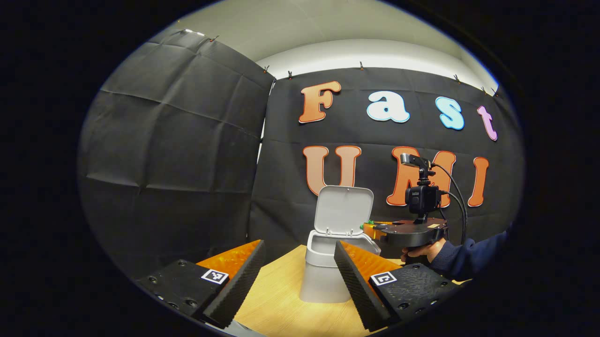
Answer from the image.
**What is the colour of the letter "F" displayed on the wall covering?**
The letter "F" is orange.

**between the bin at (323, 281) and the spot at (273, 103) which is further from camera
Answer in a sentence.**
Between the bin at (323, 281) and the spot at (273, 103), the more distant from the lens is the spot at (273, 103).

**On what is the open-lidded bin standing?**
On a wooden table

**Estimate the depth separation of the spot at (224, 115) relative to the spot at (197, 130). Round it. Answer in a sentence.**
Taking the spot at (197, 130) as the reference, the spot at (224, 115) is farther away by 5 inches.

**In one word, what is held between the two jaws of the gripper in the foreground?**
Nothing

